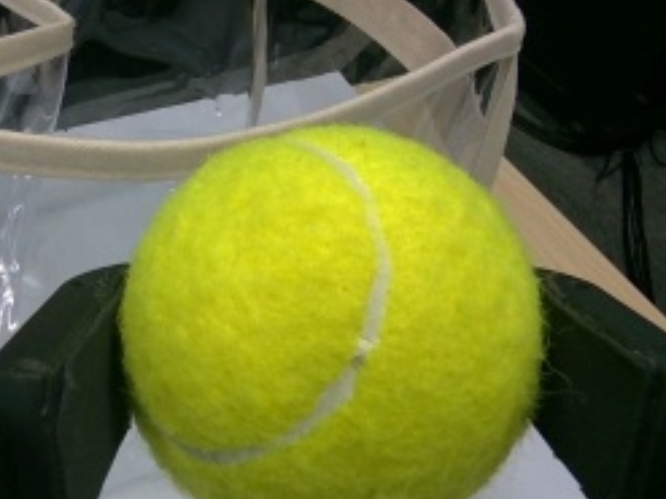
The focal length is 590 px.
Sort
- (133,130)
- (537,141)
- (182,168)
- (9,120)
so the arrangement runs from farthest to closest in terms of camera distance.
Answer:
(537,141), (133,130), (9,120), (182,168)

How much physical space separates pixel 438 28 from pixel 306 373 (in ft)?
0.855

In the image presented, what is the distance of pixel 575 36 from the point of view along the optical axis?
158.2 cm

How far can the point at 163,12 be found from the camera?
32.8 centimetres

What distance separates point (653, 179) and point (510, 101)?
5.104 feet

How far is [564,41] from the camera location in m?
1.609

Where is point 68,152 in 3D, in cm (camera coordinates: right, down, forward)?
(-5.9, -2.2, 12.6)

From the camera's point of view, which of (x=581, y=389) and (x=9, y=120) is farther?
(x=9, y=120)

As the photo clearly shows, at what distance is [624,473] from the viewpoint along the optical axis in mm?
74

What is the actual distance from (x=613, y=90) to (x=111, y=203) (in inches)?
58.50

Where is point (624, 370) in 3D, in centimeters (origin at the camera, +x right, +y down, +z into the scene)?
(3.5, 1.5, 7.5)

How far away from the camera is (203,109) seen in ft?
1.548

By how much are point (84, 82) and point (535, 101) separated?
5.089 feet

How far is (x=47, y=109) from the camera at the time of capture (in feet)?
0.723

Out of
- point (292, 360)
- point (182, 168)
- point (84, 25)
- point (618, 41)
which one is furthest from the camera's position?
point (618, 41)

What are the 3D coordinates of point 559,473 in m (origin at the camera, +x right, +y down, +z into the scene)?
(0.122, 0.122, 0.327)

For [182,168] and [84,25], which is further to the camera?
[84,25]

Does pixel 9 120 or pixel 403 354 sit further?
pixel 9 120

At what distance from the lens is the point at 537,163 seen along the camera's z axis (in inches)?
61.80

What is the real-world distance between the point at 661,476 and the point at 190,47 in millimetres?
348

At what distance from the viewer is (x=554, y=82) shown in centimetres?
165.8

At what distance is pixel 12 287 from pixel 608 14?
61.14 inches

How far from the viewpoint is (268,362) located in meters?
0.067
